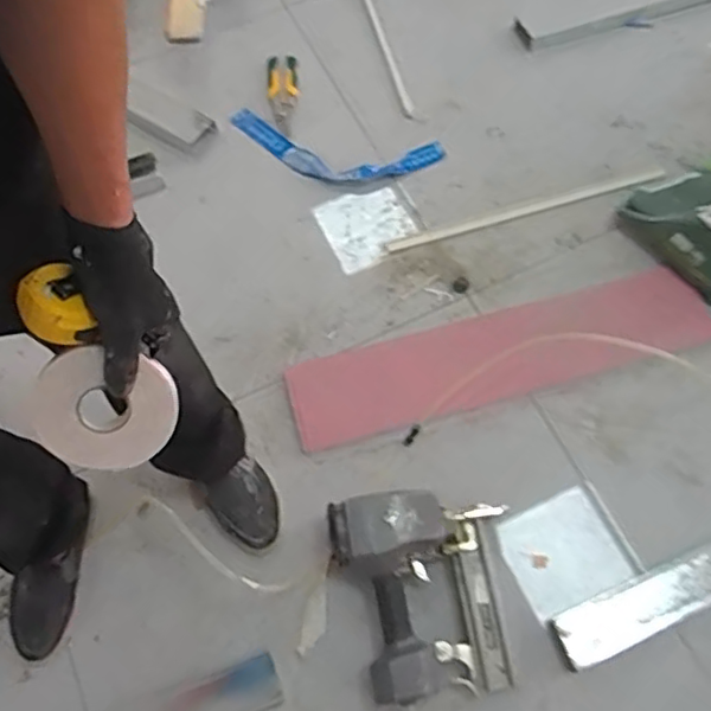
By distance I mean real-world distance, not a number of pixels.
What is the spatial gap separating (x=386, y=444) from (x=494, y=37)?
86.6cm

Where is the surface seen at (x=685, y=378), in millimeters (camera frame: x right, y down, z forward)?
(488, 34, 1049)

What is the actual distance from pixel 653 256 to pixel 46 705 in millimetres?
1111

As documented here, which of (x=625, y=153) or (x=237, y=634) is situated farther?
(x=625, y=153)

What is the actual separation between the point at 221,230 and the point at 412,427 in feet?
1.634

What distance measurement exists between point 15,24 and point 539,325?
0.912m

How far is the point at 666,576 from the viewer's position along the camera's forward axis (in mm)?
926

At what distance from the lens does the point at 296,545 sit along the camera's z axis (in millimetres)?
1017

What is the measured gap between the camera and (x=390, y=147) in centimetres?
129.6

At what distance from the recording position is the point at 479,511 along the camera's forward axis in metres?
0.984

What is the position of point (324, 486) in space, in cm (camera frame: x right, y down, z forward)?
(-4.7, 19.6, 105.9)

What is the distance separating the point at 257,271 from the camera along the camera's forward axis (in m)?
1.215

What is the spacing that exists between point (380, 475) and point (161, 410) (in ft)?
1.787

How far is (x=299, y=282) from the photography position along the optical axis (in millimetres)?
1204

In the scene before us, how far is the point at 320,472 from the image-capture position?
1.073 metres

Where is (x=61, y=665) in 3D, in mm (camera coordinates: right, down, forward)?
(-404, 425, 972)

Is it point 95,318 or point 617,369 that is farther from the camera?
point 617,369

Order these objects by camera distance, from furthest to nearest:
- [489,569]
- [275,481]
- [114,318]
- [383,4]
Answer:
[383,4]
[275,481]
[489,569]
[114,318]

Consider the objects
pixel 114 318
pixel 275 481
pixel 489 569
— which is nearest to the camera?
pixel 114 318

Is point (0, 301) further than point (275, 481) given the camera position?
No

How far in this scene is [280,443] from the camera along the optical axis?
109.0cm

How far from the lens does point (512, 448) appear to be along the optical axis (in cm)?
106.3

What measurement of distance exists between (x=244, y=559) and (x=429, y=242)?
0.598m
